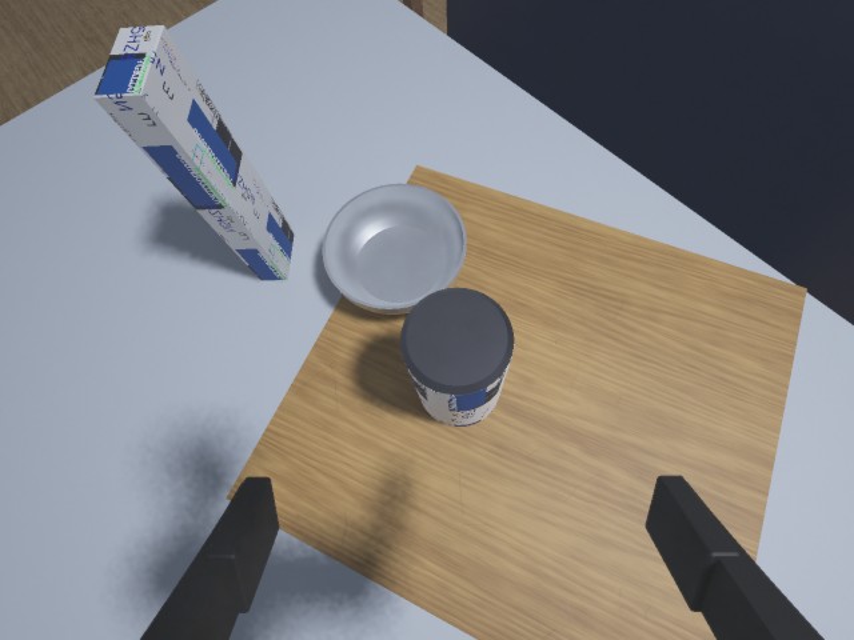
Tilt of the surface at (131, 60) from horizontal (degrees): 0
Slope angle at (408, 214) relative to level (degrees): 45
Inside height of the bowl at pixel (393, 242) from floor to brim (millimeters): 35
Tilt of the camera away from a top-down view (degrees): 23
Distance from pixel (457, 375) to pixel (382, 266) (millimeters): 188
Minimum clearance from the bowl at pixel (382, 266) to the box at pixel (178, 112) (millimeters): 45
